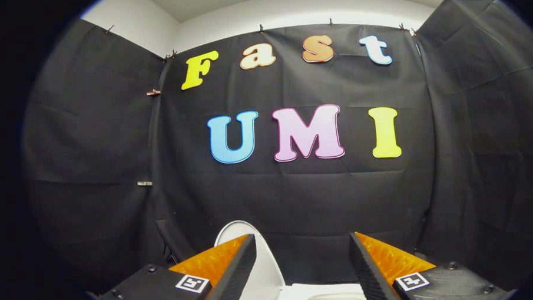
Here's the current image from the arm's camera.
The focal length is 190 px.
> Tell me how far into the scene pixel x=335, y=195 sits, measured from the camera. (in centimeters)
86.9 centimeters
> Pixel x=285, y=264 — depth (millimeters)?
897 millimeters
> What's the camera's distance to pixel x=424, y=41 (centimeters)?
81.0 centimeters
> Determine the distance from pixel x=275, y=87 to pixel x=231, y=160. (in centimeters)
53.9 centimeters
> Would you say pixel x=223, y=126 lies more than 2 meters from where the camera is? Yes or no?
no
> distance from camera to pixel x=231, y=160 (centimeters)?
106.3 centimeters
